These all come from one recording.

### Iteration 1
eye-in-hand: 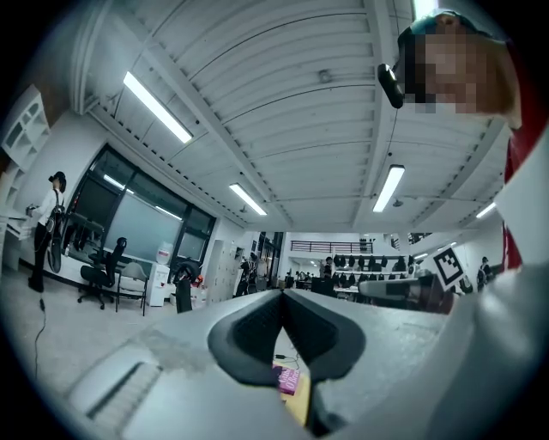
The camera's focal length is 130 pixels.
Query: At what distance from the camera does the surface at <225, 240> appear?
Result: 3.94 m

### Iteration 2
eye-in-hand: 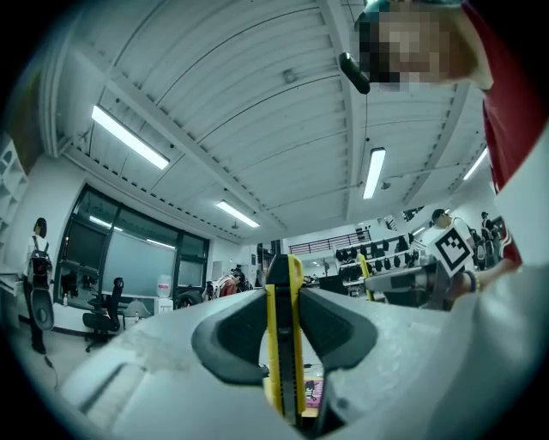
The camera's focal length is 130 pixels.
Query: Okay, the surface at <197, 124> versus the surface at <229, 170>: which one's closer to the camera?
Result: the surface at <197, 124>
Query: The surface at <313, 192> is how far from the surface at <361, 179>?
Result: 0.97 m
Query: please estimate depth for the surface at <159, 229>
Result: 2.47 m
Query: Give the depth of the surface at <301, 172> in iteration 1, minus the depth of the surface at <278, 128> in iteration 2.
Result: 0.75 m
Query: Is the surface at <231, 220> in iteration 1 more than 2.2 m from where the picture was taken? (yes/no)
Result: yes
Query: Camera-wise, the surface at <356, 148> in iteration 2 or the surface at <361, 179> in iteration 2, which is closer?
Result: the surface at <356, 148> in iteration 2
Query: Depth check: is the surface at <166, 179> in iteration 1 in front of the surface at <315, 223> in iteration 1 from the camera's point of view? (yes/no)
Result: yes
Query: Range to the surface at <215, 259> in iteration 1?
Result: 3.22 m
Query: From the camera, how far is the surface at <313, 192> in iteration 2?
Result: 2.51 m
